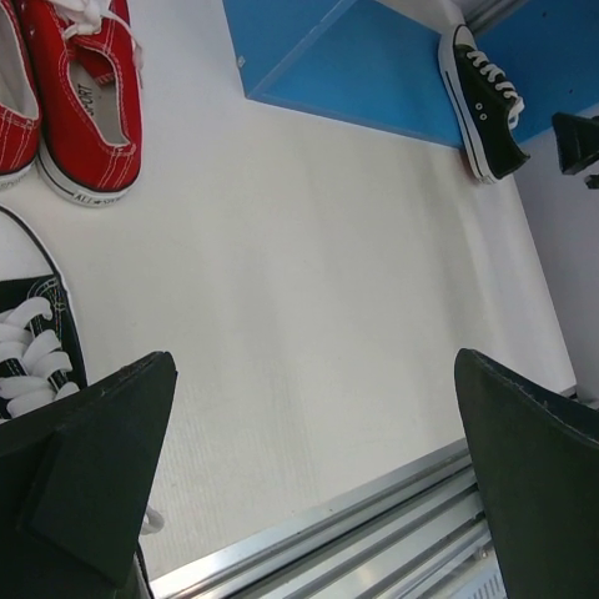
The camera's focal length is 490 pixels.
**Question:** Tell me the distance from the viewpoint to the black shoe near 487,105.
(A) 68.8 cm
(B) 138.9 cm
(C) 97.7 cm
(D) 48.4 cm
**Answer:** A

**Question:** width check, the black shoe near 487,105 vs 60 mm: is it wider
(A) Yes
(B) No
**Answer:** A

